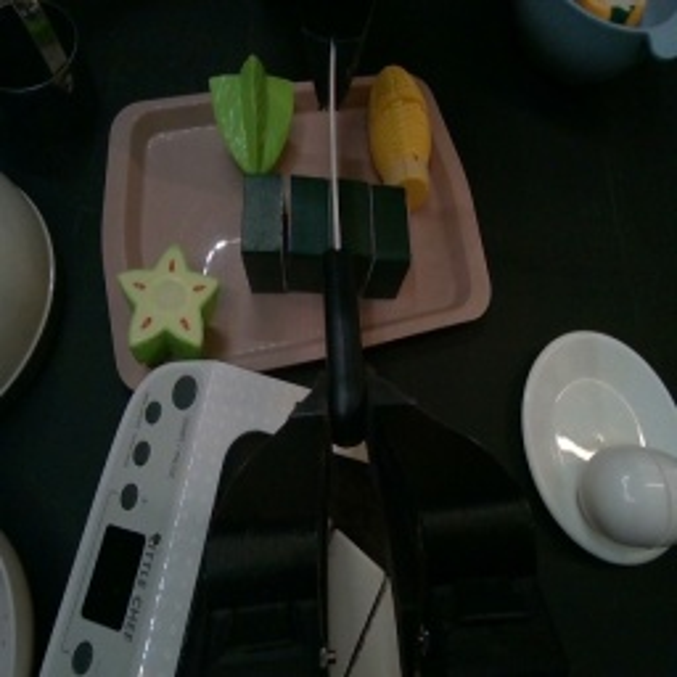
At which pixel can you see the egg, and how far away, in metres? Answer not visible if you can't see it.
x=628, y=498, 0.198 meters

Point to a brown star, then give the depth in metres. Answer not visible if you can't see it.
not visible

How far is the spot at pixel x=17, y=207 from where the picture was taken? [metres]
0.222 meters

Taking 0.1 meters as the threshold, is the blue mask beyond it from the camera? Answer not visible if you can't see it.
not visible

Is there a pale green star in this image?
yes

